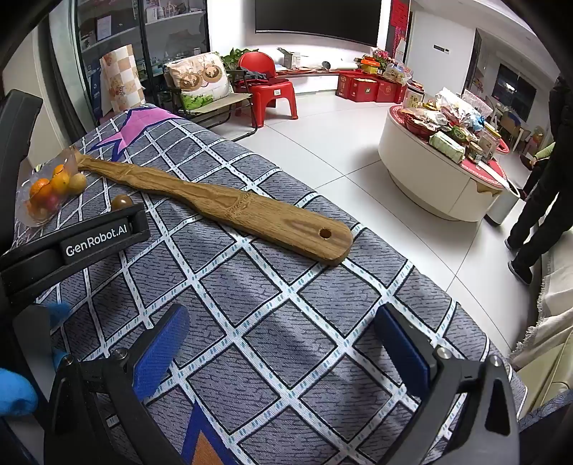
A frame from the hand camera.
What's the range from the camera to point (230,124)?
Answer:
Approx. 143.3 centimetres.
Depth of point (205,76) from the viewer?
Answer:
Approx. 102.3 centimetres.
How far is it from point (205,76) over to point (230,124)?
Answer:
Approx. 44.9 centimetres.
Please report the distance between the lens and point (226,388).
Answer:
Approx. 9.0 centimetres.
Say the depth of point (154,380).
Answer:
Approx. 6.4 centimetres.
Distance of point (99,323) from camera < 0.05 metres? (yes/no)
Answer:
No.
